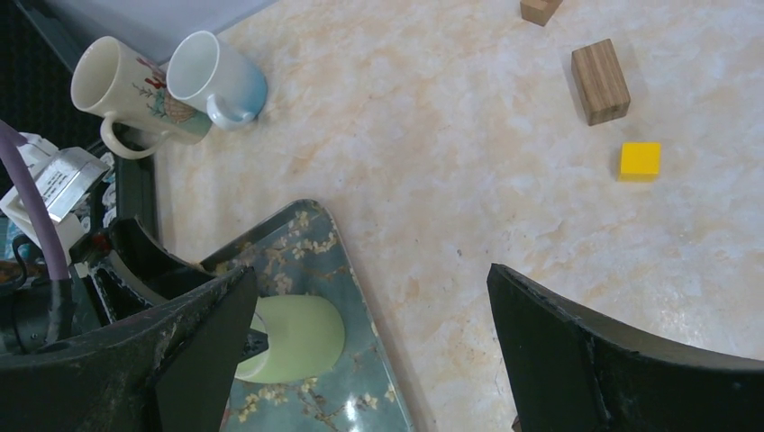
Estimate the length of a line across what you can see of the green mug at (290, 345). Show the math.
Real span ≈ 7.6 cm
Edges: (290, 294), (290, 382)
Span in pixels = 382 − 294 = 88 px
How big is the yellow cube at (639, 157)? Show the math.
Real span ≈ 3.0 cm
Edges: (639, 142), (639, 181)
Span in pixels = 181 − 142 = 39 px
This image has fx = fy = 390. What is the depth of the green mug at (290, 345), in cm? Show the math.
Depth = focal length × real span ÷ span in pixels = 390 × 7.6 ÷ 88 = 33.7 cm
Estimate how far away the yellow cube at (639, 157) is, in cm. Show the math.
Depth = focal length × real span ÷ span in pixels = 390 × 3.0 ÷ 39 = 30.0 cm
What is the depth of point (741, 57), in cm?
30.3
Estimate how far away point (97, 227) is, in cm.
53.7
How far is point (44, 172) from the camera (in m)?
0.230
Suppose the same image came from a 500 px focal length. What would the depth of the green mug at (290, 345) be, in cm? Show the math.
Depth = focal length × real span ÷ span in pixels = 500 × 7.6 ÷ 88 = 43.2 cm
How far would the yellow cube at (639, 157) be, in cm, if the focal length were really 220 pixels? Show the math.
Depth = focal length × real span ÷ span in pixels = 220 × 3.0 ÷ 39 = 16.9 cm
